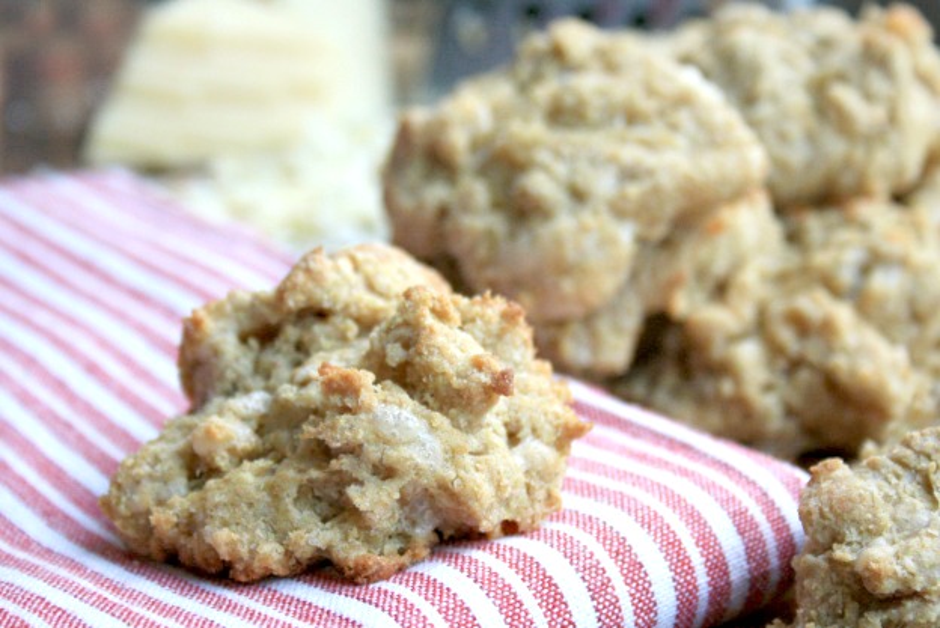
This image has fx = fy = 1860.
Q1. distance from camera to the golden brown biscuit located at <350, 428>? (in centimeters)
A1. The depth of the golden brown biscuit located at <350, 428> is 27 cm.

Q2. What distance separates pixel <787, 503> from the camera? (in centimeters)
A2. The z-distance from the camera to pixel <787, 503> is 29 cm.

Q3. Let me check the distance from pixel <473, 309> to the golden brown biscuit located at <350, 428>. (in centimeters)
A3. As the crow flies, pixel <473, 309> to the golden brown biscuit located at <350, 428> is 3 cm.

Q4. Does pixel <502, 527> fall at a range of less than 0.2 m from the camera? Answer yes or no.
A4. No.

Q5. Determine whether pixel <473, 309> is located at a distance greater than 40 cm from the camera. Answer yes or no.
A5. No.

